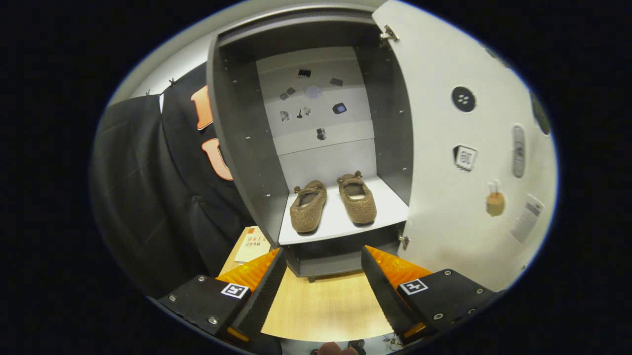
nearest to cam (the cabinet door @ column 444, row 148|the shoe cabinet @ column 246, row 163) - The cabinet door.
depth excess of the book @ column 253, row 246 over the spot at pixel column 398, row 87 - 13 in.
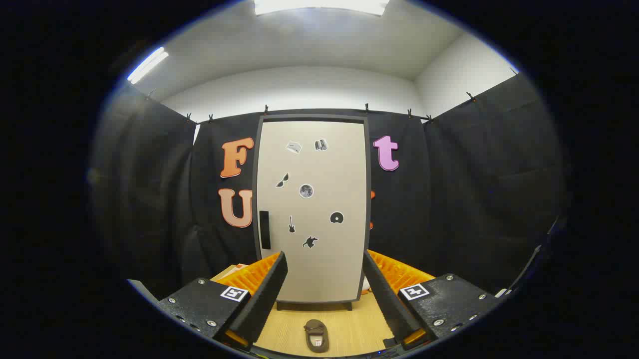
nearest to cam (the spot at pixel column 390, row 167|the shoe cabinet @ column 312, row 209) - The shoe cabinet @ column 312, row 209.
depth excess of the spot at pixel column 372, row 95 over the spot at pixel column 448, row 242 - 14 in.
